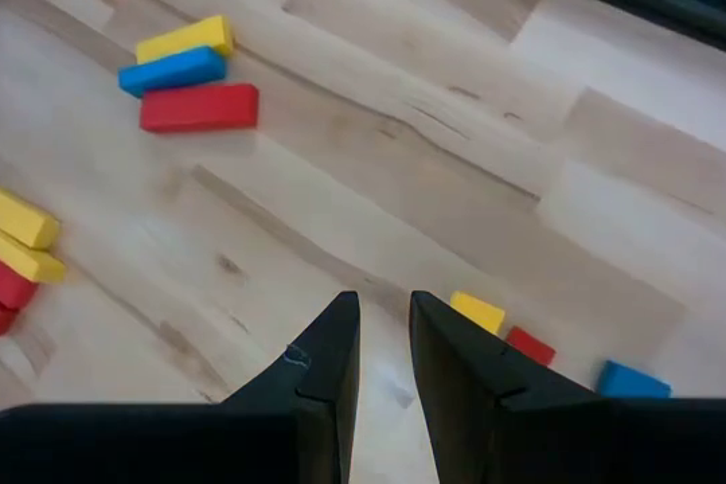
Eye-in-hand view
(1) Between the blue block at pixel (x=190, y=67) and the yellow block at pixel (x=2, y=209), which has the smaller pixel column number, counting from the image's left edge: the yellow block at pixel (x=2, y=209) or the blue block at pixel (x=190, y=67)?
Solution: the yellow block
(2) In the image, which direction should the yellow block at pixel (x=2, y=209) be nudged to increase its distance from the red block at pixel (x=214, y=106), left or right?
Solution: left
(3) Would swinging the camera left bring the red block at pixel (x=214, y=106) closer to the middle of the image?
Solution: yes
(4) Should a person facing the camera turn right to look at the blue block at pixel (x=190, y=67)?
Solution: yes
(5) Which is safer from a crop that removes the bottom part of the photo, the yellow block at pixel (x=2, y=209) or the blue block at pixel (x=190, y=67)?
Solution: the blue block
